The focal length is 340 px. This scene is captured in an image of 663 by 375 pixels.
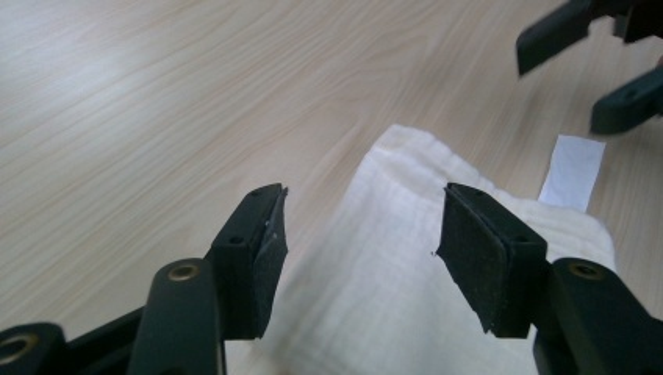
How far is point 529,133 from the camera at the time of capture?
247 millimetres

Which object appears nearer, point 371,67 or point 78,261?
point 78,261

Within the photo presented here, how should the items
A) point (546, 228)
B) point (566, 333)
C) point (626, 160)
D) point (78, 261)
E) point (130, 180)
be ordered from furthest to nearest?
1. point (626, 160)
2. point (546, 228)
3. point (130, 180)
4. point (78, 261)
5. point (566, 333)

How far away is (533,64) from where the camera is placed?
18.2cm

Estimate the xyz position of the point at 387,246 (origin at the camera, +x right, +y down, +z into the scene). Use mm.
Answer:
(31, 32, 182)

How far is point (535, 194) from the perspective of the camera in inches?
8.56

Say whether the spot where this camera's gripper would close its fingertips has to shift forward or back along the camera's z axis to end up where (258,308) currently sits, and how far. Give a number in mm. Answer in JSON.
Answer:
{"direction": "back", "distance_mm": 37}

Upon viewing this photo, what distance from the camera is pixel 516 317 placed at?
0.227 feet

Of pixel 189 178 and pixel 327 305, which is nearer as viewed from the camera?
pixel 327 305

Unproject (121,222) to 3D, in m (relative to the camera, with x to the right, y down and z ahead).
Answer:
(-0.106, 0.018, 0.170)

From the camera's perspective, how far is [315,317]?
158 mm

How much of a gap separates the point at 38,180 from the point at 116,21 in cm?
14.1

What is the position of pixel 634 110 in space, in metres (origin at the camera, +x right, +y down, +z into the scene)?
(0.123, -0.031, 0.135)

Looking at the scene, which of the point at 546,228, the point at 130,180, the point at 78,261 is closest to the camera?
the point at 78,261

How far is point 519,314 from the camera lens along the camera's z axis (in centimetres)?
6.9

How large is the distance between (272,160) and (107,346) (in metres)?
0.148

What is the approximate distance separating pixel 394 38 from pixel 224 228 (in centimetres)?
26.1

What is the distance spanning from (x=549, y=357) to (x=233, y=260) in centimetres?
6.3

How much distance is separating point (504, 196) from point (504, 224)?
0.155 metres

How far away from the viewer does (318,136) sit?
217mm

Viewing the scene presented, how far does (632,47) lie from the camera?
33.7 centimetres

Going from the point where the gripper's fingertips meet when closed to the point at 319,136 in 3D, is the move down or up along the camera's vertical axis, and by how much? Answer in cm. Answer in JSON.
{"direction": "up", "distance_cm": 3.9}

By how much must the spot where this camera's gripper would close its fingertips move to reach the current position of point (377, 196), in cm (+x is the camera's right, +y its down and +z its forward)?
(1.7, -0.1, 8.7)

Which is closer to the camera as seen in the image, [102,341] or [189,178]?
[102,341]

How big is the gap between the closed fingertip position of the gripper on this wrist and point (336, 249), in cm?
7.0

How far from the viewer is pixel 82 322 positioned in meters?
0.145

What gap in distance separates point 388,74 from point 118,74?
0.622ft
